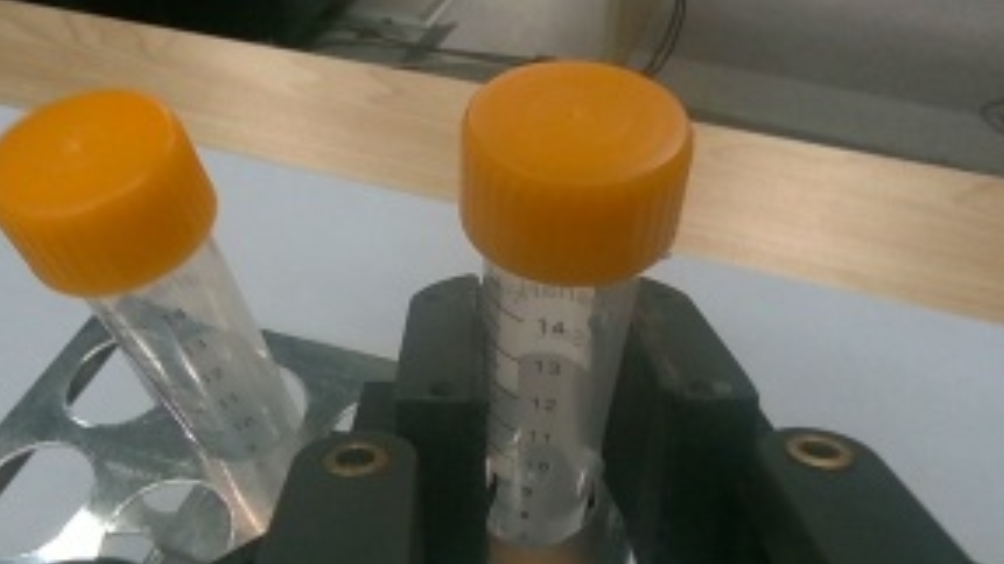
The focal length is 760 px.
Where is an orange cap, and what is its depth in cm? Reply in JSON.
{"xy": [96, 187], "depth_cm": 7.4}
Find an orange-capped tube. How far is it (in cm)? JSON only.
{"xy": [575, 173], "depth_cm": 5.5}
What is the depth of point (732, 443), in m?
0.08
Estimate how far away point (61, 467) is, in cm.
20.2
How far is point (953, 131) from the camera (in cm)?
143.0
